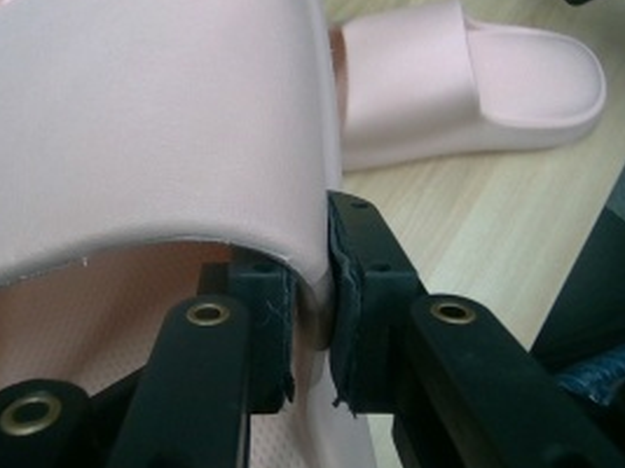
- Euclidean pixel x=595, y=94–pixel x=466, y=265 (cm): 15.5
- pixel x=202, y=155-pixel x=595, y=94 closer to camera: pixel x=202, y=155
- pixel x=242, y=218 depth from viewpoint (cm): 9.0
- distance camera to pixel x=466, y=265 (cm): 36.2
- front-most of pixel x=466, y=291, pixel x=141, y=333: pixel x=141, y=333
- pixel x=466, y=291–pixel x=141, y=333 distance (cm): 24.9
- lens-to-pixel x=422, y=214 distance (cm): 36.5
